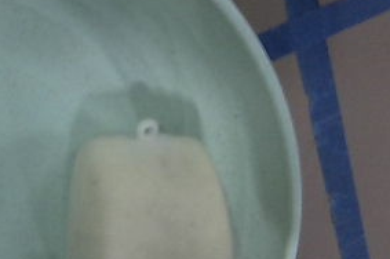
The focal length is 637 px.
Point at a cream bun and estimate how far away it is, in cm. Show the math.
Pixel: (147, 258)
Endpoints: (66, 251), (233, 251)
Size in the image = 233 - 66 = 167 px
Physical size ~ 4.1 cm
Depth = focal length * physical size / size in the image = 637 * 4.1 / 167 = 15.6 cm
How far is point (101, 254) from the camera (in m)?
0.15
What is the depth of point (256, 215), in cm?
17.5
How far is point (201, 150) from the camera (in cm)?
16.2
